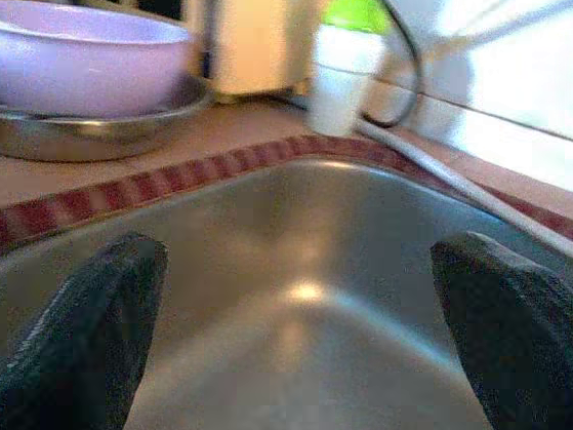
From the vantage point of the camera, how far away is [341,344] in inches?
13.89

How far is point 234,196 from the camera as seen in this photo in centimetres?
28.2

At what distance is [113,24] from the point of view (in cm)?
31.0

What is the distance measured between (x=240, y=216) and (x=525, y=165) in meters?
0.240

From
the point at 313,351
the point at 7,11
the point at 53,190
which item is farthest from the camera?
the point at 313,351

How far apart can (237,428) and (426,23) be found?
1.181 ft

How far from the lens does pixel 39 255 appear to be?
7.21 inches

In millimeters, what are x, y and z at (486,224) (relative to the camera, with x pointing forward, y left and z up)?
(291, -138, -6)

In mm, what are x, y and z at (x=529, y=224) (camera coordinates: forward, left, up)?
(274, -158, -6)

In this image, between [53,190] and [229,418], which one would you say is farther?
[229,418]

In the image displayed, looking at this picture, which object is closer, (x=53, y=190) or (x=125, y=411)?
(x=125, y=411)

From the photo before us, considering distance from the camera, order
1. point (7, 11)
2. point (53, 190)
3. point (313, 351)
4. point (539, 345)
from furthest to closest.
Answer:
point (313, 351) > point (7, 11) > point (53, 190) > point (539, 345)

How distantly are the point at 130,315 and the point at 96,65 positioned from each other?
0.622 ft

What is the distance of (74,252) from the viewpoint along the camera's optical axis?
0.650 feet

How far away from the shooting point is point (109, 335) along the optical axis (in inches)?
2.58

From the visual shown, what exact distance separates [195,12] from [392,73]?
185 millimetres

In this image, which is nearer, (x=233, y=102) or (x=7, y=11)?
(x=7, y=11)

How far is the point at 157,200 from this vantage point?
23.1 centimetres

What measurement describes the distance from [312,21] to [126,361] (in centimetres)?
36.4

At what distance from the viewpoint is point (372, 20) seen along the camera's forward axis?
0.985ft

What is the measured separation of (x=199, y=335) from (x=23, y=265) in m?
0.153

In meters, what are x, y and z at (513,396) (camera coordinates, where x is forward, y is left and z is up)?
(0.072, -0.039, -0.031)

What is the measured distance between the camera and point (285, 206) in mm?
324
